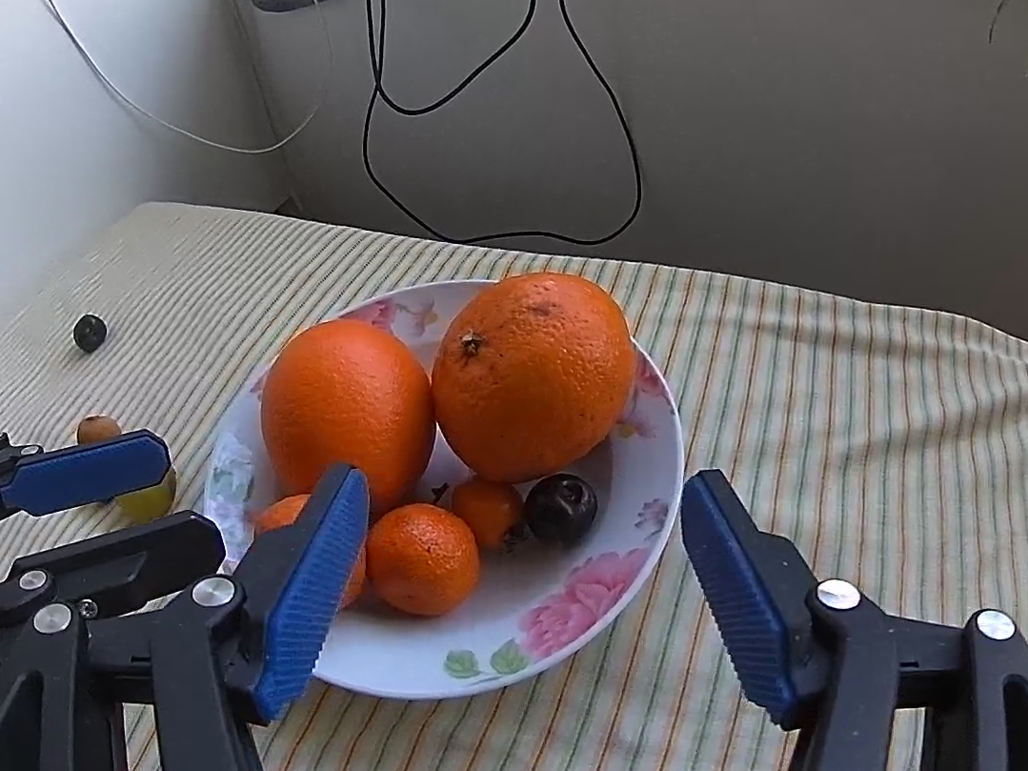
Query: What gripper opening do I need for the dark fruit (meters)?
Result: Maybe 0.024 m.
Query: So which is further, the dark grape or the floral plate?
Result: Farther: the dark grape
